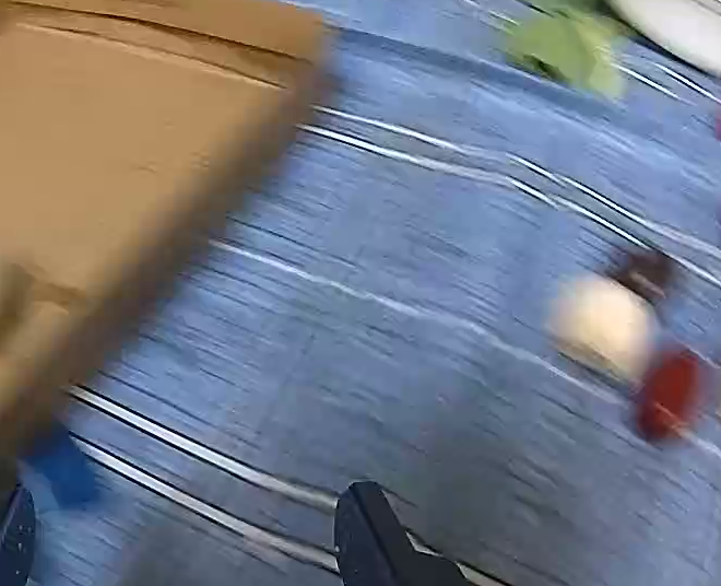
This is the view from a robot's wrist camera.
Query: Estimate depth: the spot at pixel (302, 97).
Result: around 24.3 centimeters
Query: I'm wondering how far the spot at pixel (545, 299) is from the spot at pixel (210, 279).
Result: around 11.2 centimeters
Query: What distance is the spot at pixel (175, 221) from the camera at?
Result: around 19.0 centimeters
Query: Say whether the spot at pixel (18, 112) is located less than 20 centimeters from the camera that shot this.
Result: no
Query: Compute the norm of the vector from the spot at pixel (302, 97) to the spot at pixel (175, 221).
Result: around 8.1 centimeters
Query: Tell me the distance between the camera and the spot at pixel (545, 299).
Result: around 22.0 centimeters
